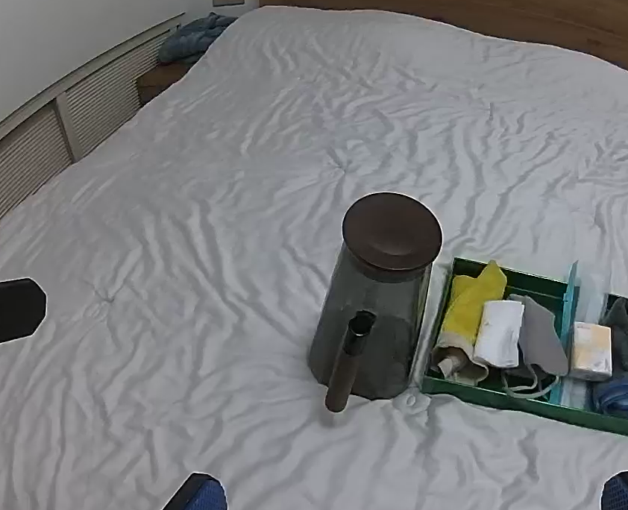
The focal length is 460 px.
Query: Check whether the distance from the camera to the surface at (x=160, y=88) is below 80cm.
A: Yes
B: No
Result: B
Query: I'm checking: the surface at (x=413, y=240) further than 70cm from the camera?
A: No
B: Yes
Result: A
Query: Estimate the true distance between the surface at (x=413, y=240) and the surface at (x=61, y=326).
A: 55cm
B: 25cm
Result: A
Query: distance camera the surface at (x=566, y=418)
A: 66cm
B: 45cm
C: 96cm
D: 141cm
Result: B
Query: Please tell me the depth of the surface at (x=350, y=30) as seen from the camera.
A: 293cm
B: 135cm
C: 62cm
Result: B
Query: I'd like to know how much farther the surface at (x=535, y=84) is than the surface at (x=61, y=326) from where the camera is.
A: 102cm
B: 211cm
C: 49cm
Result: C
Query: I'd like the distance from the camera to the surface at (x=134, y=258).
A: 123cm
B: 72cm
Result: B
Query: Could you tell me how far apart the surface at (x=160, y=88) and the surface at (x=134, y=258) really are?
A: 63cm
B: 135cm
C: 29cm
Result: B
